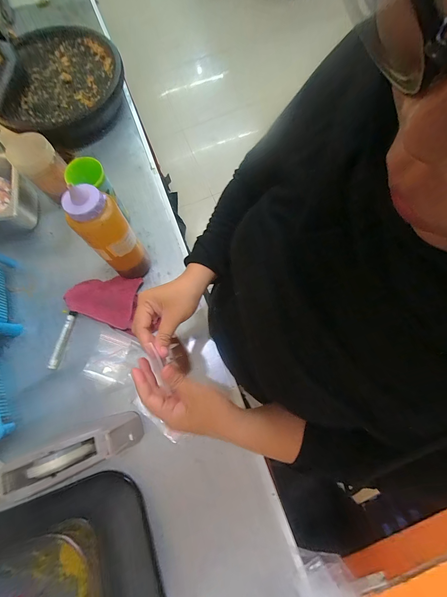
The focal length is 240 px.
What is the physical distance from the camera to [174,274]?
22.55 inches

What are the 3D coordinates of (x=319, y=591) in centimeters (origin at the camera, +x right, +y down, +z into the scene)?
(16.6, 50.5, 42.0)

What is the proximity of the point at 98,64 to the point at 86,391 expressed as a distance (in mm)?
870

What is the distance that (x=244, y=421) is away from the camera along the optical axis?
0.30 m

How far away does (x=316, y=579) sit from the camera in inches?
16.75

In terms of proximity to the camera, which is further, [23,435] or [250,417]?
[23,435]

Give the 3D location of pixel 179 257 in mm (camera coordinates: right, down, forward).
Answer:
(-107, -98, 573)

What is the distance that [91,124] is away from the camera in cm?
62.7

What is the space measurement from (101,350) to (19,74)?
0.76 metres

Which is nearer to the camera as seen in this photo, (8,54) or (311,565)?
(311,565)

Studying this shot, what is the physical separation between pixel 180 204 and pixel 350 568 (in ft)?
5.30

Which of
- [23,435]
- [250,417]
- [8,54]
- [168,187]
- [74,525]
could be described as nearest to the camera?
[250,417]

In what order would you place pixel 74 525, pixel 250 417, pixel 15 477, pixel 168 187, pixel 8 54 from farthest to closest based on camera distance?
1. pixel 168 187
2. pixel 8 54
3. pixel 74 525
4. pixel 15 477
5. pixel 250 417

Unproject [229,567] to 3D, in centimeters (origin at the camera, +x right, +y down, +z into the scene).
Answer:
(1.0, 48.5, 43.6)

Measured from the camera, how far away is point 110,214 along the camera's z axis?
0.39 metres

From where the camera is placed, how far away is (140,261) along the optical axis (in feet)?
1.70

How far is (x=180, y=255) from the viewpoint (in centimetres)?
57.3

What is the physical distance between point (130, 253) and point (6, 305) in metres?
0.32

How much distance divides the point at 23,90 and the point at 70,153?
0.18m

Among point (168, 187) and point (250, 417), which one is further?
point (168, 187)

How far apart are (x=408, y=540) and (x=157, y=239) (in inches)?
32.78

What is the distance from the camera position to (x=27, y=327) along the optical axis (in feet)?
1.77

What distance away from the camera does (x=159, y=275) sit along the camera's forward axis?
22.21 inches
